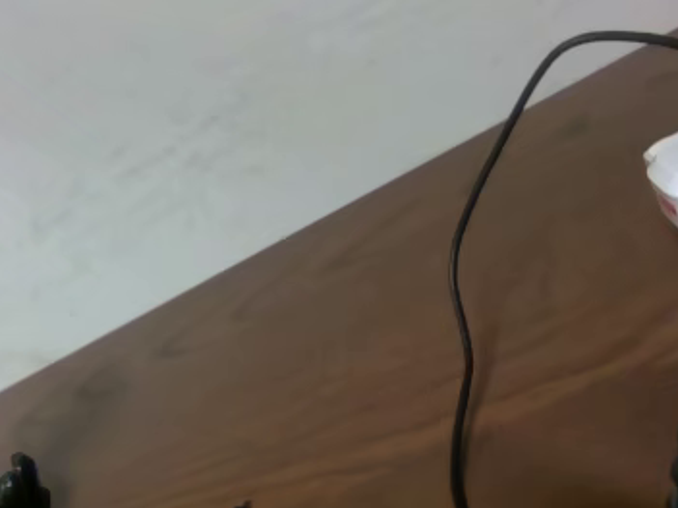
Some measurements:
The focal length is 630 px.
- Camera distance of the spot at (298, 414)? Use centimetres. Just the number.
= 40.5
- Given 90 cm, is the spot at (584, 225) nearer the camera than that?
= yep
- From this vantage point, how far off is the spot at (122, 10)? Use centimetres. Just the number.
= 55.4
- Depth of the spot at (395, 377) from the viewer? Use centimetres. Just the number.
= 38.0
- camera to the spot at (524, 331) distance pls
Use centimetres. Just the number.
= 35.0
